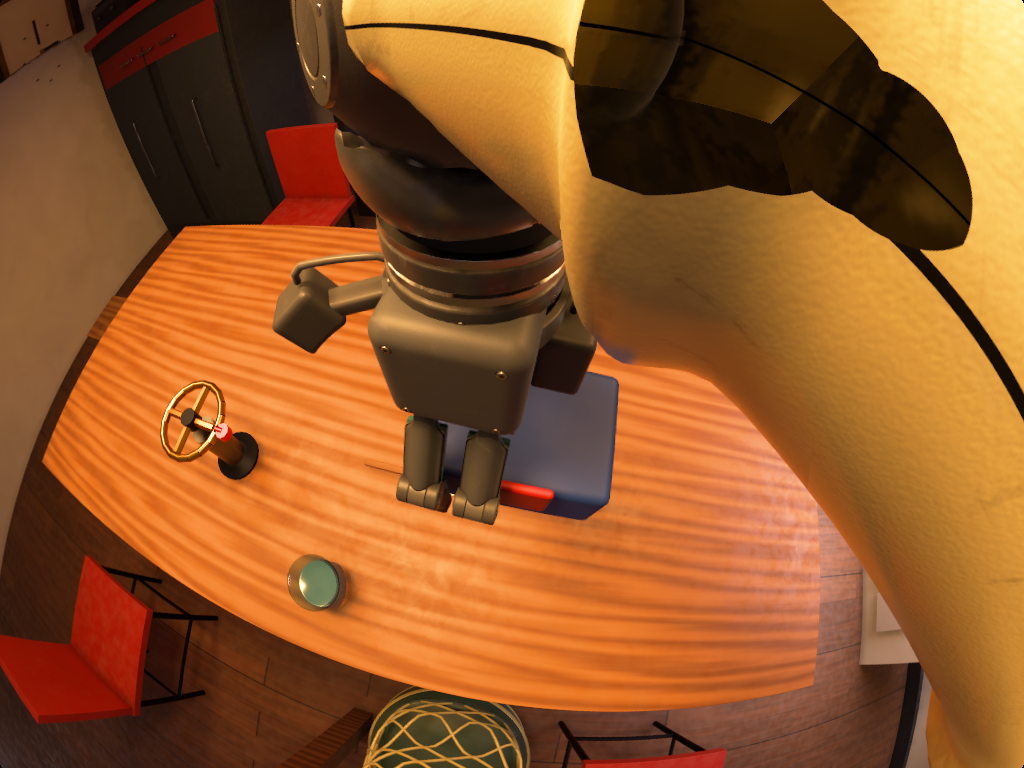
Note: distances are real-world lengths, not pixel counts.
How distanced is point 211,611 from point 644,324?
6.510ft

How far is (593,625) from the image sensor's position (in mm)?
580

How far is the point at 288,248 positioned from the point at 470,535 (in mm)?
1002

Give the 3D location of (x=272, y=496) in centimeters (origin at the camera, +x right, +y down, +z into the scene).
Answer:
(-48.1, 22.6, 64.7)

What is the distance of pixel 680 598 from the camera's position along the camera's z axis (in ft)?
1.991

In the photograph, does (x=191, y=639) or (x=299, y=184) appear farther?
(x=299, y=184)

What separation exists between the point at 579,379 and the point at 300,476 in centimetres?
71.5

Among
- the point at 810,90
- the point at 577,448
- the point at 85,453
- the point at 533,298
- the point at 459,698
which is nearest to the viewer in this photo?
the point at 810,90

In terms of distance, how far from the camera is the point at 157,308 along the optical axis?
2.851ft

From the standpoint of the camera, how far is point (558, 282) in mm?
119

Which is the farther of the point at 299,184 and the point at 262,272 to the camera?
the point at 299,184

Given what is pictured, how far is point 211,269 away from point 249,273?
0.195 metres

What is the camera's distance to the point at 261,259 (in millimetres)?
985

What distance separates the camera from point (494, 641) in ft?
1.830

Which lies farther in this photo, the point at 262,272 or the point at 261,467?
the point at 262,272

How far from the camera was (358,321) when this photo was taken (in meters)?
0.880

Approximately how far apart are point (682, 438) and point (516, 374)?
0.775 m

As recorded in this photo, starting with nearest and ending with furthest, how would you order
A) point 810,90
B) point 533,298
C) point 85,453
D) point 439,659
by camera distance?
point 810,90 < point 533,298 < point 439,659 < point 85,453

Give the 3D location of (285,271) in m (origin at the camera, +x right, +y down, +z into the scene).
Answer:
(-0.663, -0.330, 0.960)

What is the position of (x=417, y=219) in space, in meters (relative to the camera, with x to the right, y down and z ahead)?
(-0.021, -0.037, 0.079)

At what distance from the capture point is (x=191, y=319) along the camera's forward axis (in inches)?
33.61

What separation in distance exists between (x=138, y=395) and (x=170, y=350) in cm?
16.4

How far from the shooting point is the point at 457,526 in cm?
66.0
